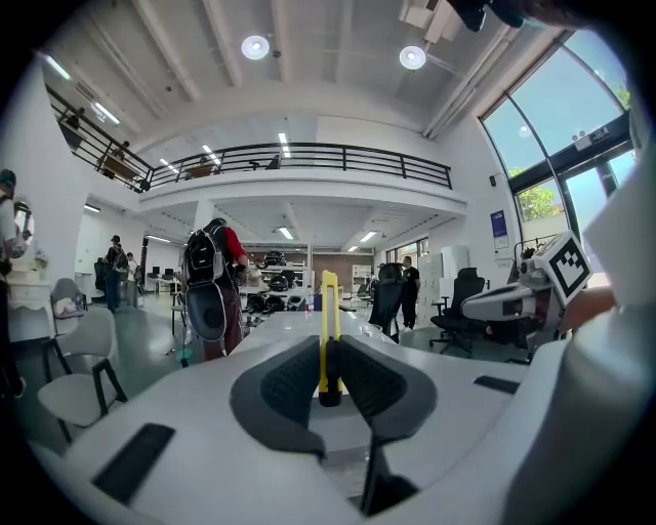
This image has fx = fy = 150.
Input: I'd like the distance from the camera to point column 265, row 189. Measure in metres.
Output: 2.417
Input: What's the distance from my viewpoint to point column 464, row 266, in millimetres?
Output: 2682
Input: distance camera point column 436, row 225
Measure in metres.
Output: 3.617
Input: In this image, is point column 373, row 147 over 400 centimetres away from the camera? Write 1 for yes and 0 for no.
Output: 0
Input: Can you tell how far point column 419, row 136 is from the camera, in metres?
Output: 2.970
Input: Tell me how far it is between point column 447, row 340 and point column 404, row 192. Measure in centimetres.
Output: 257.2
